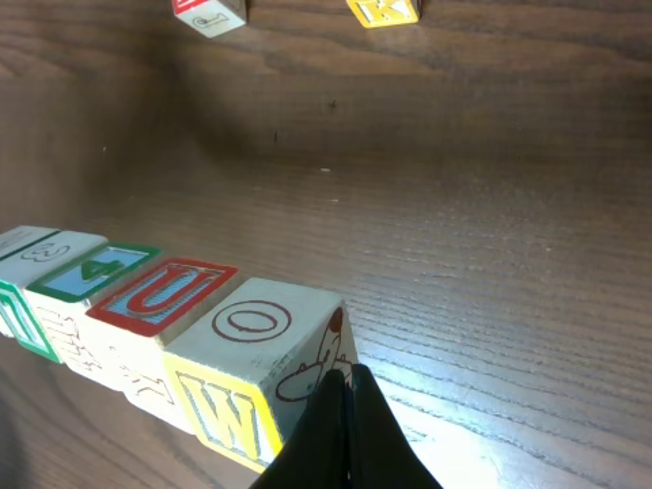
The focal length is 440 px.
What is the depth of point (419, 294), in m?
0.219
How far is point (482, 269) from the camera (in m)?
0.207
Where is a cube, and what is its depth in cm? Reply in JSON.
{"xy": [251, 357], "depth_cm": 8.9}
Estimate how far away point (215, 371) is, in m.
0.088
